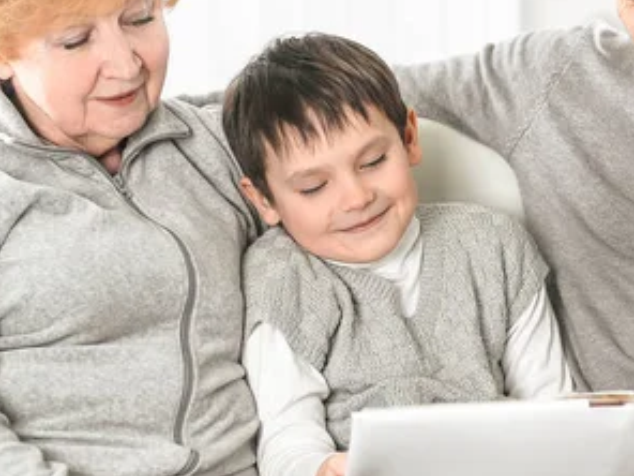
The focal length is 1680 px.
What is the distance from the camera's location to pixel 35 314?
1782mm

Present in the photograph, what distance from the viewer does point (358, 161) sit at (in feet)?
5.97

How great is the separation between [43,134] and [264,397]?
0.38 metres

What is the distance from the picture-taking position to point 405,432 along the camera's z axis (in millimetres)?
1523

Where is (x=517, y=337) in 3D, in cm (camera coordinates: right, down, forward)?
(23, 11, 189)

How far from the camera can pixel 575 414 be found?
59.9 inches

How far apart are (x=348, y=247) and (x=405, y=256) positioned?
0.08m

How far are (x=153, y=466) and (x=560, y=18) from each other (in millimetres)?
2388

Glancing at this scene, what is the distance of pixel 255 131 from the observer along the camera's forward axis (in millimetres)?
1847

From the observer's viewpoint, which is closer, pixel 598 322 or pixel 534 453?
pixel 534 453

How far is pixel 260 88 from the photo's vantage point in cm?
186

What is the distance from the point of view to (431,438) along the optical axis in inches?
60.6

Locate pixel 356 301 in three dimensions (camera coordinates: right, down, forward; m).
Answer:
(0.04, 0.07, 1.86)

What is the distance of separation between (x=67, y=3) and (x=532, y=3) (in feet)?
7.38

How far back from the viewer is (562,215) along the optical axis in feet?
6.48

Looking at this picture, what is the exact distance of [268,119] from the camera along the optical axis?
1836 mm

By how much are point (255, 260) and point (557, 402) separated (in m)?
0.48

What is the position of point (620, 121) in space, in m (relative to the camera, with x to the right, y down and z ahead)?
(0.36, -0.14, 1.98)

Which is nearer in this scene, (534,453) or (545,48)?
(534,453)

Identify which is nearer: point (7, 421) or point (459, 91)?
point (7, 421)

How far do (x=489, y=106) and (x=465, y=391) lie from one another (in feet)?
1.37
